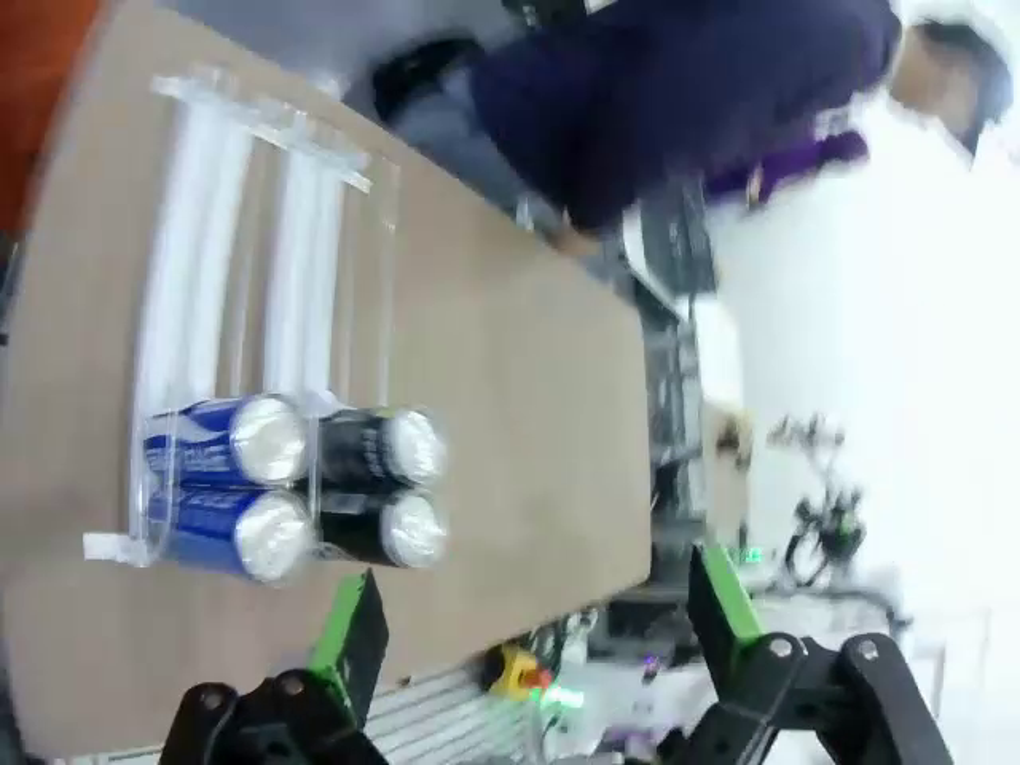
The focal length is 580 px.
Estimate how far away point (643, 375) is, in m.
1.250
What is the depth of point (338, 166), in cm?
54.0
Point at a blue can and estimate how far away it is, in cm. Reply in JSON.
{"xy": [252, 534], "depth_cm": 27.7}
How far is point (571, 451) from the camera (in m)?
0.921
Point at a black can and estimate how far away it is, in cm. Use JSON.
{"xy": [376, 450], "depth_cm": 37.7}
